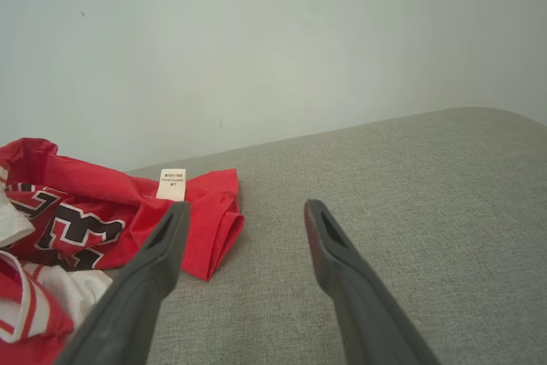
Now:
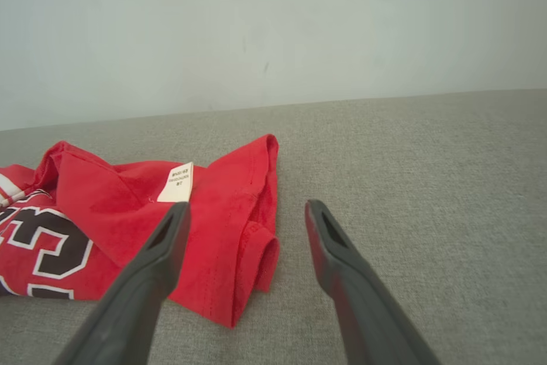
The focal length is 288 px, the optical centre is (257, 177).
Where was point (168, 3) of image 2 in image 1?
[135, 81]
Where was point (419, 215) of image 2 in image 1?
[328, 206]
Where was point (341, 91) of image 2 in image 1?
[288, 135]
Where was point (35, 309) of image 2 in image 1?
hidden
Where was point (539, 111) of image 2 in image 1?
[428, 125]
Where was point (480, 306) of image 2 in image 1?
[368, 256]
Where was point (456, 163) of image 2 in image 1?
[359, 168]
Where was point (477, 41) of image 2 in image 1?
[385, 83]
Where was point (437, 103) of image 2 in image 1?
[352, 131]
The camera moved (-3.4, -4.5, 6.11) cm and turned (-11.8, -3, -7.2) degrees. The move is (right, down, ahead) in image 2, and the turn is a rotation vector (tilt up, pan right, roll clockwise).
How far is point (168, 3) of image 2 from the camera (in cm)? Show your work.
In image 1: (135, 81)
Lens distortion: small
Without the rotation = (135, 81) rotated by (11.8, 3, 7.2) degrees = (159, -3)
Disparity in x = 159 - 168 = -9 px, too small to triangulate
Depth: about 42.4 cm
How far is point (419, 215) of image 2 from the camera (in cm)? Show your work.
In image 1: (328, 206)
Lens distortion: small
Without the rotation = (328, 206) rotated by (11.8, 3, 7.2) degrees = (343, 156)
Disparity in x = 343 - 419 = -76 px
Pixels from centre = 343 - 257 = 86 px
Depth = (focal length * move right - pixels from centre * move ahead) / disparity = (288 * (-3.4) - 86 * 6.11) / (-76) = (-979.2 - 525.46) / (-76) = -1504.66 / (-76) = 19.8 cm
